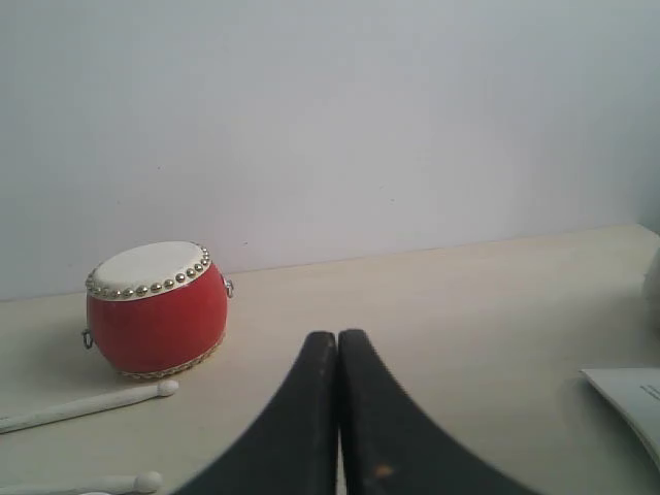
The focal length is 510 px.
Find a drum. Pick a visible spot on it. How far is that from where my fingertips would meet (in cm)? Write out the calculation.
Where the fingertips would meet: pixel (335, 369), depth ≈ 12.0 cm
Drum: pixel (157, 296), depth ≈ 47.4 cm
Forward = object depth - fingertip depth = 47.4 - 12.0 = 35.4 cm
Right of the fingertips ≈ -16.1 cm
Down from the fingertips ≈ 3.1 cm
Straight-line distance = sqrt(forward^2 + right^2 + down^2) = sqrt(35.4^2 + (-16.1)^2 + 3.1^2) = 39.0 cm
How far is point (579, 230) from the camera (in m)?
0.717
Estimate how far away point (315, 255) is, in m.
0.714
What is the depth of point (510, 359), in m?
0.469
